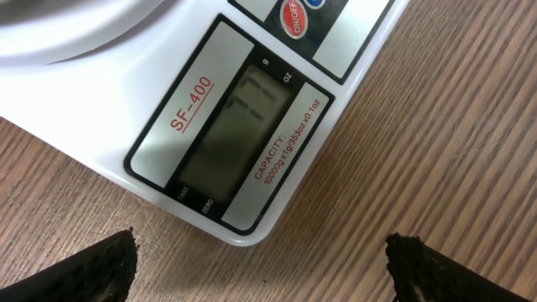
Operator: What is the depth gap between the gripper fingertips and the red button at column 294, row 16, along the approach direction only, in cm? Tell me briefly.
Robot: The red button at column 294, row 16: 4.8 centimeters.
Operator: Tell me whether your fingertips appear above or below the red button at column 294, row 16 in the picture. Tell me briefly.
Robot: In the picture, the fingertips are below the red button at column 294, row 16.
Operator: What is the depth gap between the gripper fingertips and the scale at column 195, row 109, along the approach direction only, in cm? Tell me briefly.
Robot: The scale at column 195, row 109: 2.7 centimeters.
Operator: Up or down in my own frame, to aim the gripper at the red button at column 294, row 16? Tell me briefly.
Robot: The gripper should go up.
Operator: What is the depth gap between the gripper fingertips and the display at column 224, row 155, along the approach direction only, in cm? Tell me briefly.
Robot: The display at column 224, row 155: 2.3 centimeters.
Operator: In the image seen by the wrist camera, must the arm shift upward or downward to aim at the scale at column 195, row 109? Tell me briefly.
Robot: Direction: up.
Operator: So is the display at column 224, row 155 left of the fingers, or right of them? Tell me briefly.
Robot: That's left.
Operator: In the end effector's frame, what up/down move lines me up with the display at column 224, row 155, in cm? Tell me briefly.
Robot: You'd move 2.5 centimeters up.
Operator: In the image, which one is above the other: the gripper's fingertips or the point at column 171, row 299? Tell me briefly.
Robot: The gripper's fingertips appear above the point at column 171, row 299 in the image.
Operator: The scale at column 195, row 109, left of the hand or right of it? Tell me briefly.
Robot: Easy: left.
